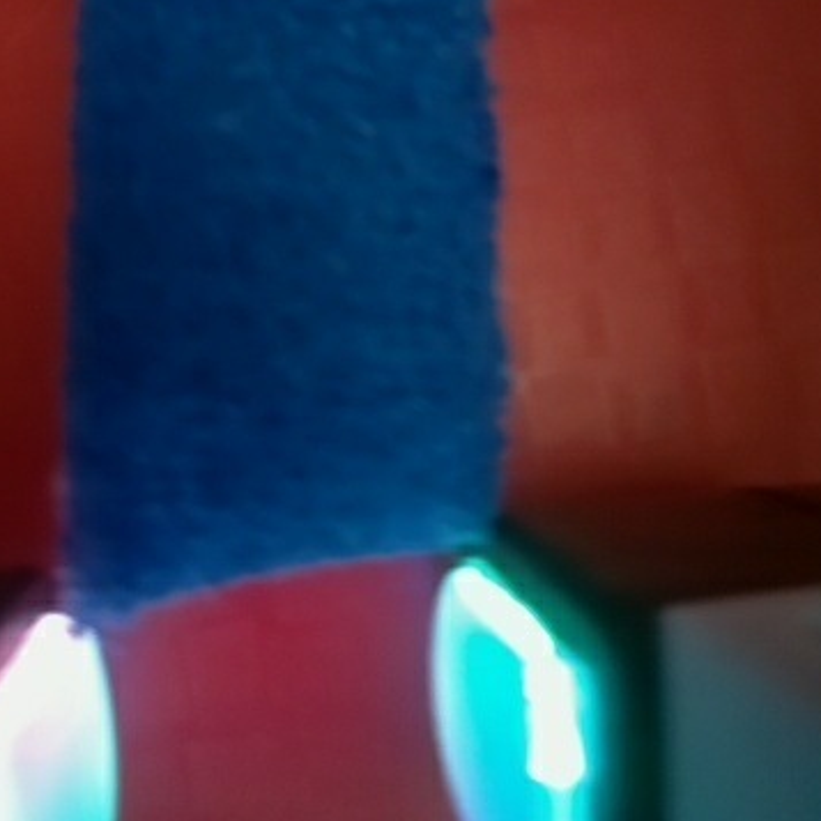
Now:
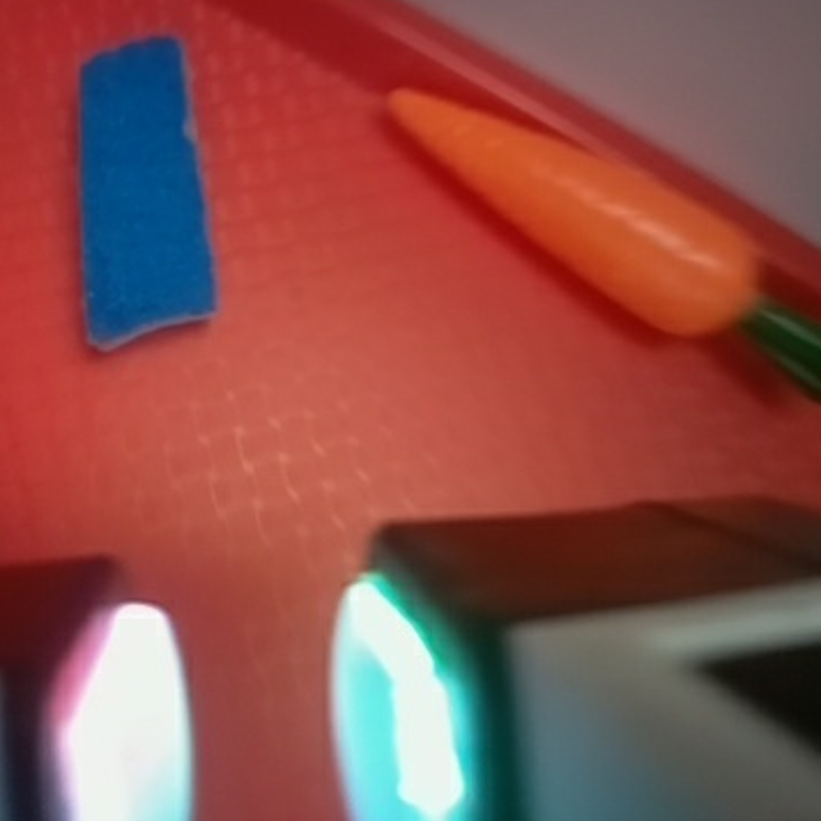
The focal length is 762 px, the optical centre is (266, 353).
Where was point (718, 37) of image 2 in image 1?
out of view
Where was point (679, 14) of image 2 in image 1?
out of view
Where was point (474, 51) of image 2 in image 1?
out of view
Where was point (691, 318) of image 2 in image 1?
out of view
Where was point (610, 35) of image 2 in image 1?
out of view
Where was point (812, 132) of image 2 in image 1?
out of view
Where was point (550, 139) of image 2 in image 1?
out of view
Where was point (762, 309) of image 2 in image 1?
out of view
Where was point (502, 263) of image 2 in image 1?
out of view
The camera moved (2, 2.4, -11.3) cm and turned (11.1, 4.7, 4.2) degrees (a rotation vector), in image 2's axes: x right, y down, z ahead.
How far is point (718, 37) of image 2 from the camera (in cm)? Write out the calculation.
Match in image 1: out of view, so can't triangulate
Depth by eye ≈ 21.5 cm
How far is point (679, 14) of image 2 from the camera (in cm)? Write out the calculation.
Match in image 1: out of view, so can't triangulate
Depth by eye ≈ 21.6 cm
